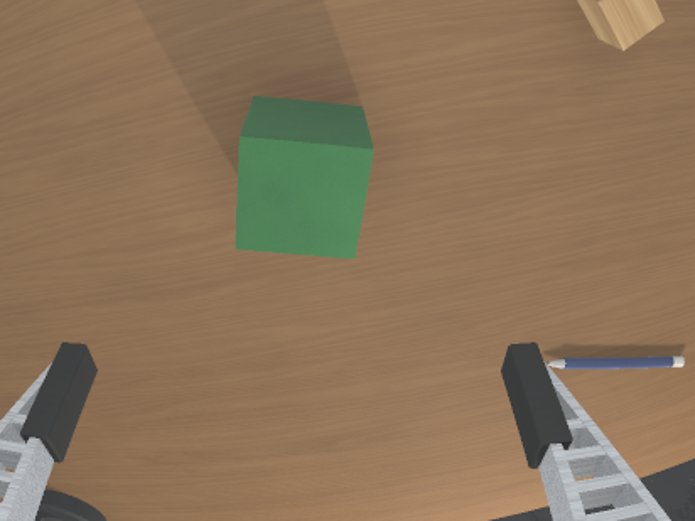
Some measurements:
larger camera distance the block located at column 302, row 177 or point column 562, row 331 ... Point column 562, row 331.
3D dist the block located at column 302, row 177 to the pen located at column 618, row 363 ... 28 centimetres.
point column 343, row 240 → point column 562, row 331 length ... 19 centimetres.
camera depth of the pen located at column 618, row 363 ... 34 centimetres.
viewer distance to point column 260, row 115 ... 21 centimetres.
